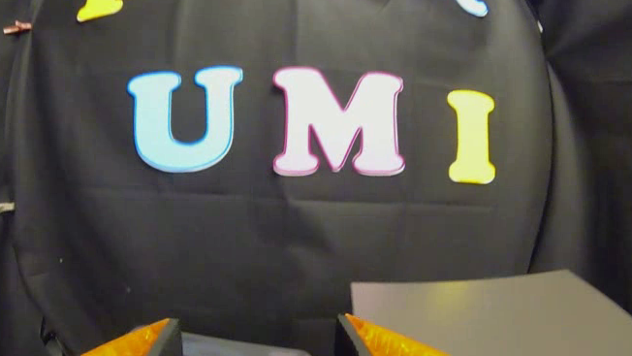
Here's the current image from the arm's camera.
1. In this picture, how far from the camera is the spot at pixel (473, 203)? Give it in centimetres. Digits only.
83.6
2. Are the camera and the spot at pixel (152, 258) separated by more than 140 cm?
Nope.
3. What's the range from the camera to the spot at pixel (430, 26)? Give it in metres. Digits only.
0.808
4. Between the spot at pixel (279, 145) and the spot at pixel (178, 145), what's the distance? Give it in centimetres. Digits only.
26.0
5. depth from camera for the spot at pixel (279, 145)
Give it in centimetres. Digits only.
78.6
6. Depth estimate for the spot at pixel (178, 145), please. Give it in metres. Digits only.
0.754
